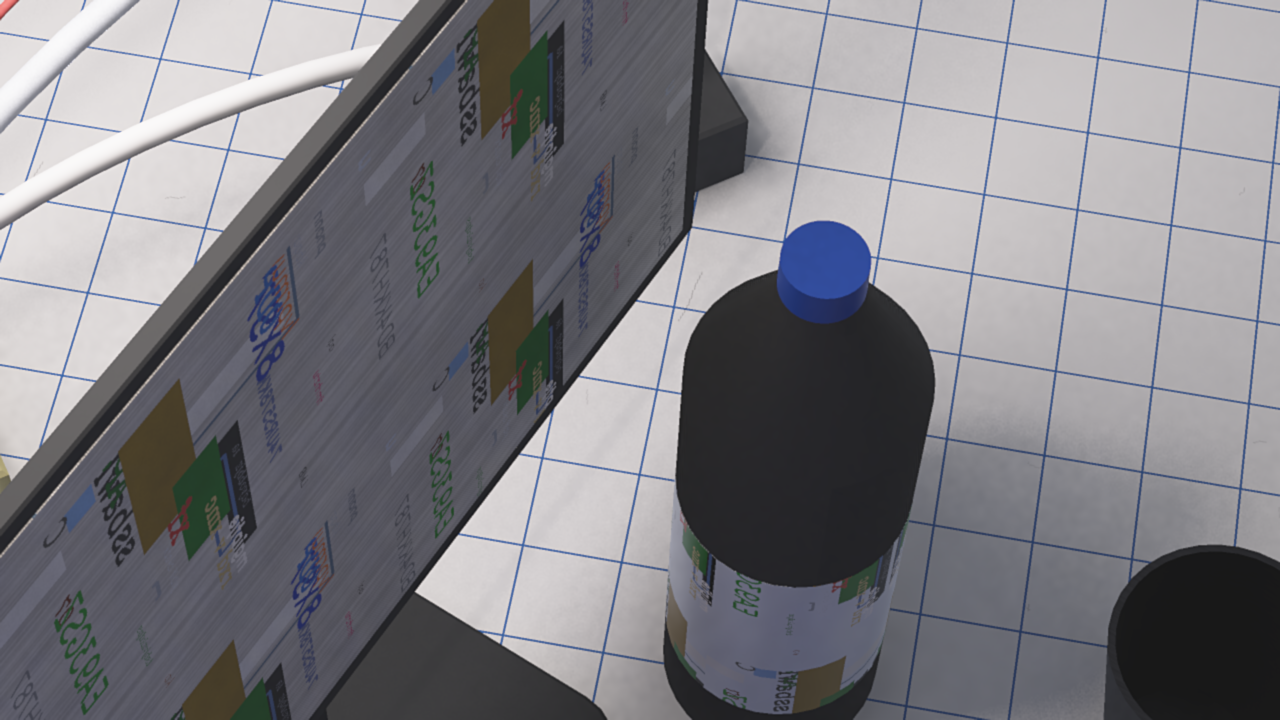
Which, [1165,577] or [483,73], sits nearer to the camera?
[483,73]

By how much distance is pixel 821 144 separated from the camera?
1444 mm

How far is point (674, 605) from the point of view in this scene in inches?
49.12

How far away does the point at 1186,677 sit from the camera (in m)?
1.30

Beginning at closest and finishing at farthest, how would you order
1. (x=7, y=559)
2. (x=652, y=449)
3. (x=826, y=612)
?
(x=7, y=559), (x=826, y=612), (x=652, y=449)

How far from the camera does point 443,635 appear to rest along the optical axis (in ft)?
4.30

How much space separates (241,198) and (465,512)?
10.41 inches

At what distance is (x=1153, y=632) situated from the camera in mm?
1271

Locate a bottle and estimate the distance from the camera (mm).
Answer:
(793, 486), 1097 mm

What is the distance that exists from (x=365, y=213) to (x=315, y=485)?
12.3 cm

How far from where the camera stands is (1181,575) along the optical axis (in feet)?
4.08

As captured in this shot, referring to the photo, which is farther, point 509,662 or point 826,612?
point 509,662

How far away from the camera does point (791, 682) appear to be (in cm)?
123.8

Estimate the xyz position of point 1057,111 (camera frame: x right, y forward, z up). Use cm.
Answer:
(18.9, 145.6, 11.2)

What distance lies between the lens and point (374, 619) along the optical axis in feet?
3.90

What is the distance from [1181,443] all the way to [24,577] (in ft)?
2.08

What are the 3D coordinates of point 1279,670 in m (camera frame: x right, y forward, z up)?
(0.251, 1.262, -0.122)

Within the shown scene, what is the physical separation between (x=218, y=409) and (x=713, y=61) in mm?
563
